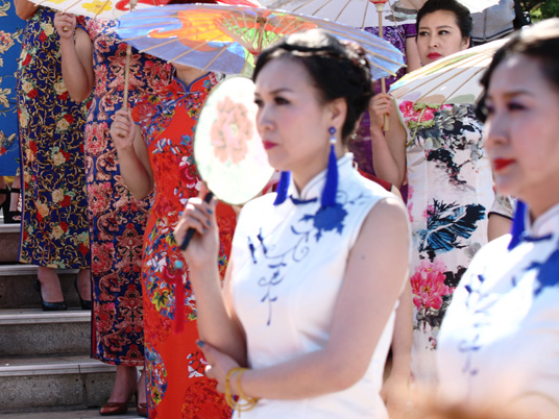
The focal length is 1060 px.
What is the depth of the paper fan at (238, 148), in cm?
244.1
